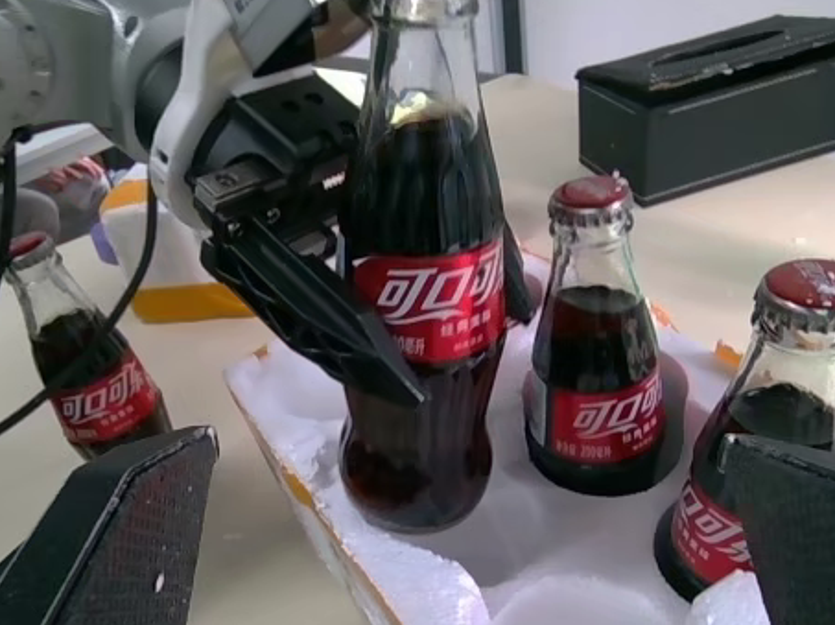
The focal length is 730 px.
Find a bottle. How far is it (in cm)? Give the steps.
Pixel: (421, 222)
Endpoints: (339, 253), (502, 251)
Apparent span = √((502 - 339)² + (253 - 251)²) = 163 px
Actual span ≈ 4.4 cm
Depth = focal length × actual span / apparent span = 730 × 4.4 / 163 = 19.7 cm
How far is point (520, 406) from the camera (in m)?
0.303
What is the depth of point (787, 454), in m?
0.087
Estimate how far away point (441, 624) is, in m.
0.226
